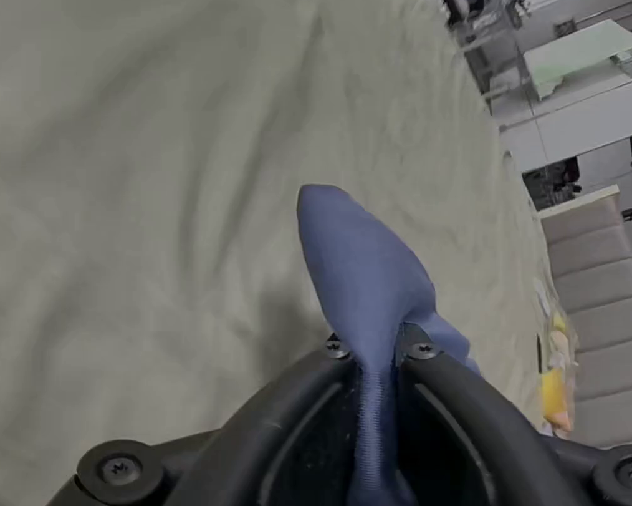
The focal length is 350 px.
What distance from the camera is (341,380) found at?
90 millimetres

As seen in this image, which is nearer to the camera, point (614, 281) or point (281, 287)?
point (281, 287)

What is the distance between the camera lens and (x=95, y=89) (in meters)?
0.134

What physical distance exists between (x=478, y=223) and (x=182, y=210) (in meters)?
0.507

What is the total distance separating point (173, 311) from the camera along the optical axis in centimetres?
15.4

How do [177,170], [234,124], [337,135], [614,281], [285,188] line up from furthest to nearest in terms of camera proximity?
1. [614,281]
2. [337,135]
3. [285,188]
4. [234,124]
5. [177,170]

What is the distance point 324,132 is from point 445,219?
23.5cm

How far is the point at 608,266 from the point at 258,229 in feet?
4.338

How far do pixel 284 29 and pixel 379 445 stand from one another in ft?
0.912

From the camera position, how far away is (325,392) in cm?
8.5

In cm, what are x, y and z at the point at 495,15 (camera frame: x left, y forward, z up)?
(-227.7, 345.3, 302.7)

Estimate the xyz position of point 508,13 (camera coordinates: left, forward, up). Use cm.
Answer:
(-215.4, 295.5, 267.6)

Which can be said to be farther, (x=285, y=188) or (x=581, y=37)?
(x=581, y=37)

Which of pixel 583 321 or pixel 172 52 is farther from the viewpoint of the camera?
pixel 583 321

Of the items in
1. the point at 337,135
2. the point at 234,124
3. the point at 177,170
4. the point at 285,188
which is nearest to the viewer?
the point at 177,170

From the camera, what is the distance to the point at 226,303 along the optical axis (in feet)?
0.580

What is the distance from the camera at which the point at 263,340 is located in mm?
190

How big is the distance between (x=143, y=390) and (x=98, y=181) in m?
0.088

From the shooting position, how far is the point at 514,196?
91.6 centimetres

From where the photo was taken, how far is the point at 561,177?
3361 mm

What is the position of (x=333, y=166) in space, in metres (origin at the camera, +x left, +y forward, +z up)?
(-0.013, 0.266, 0.065)

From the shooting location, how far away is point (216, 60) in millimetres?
189

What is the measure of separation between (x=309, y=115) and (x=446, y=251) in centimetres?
24.7
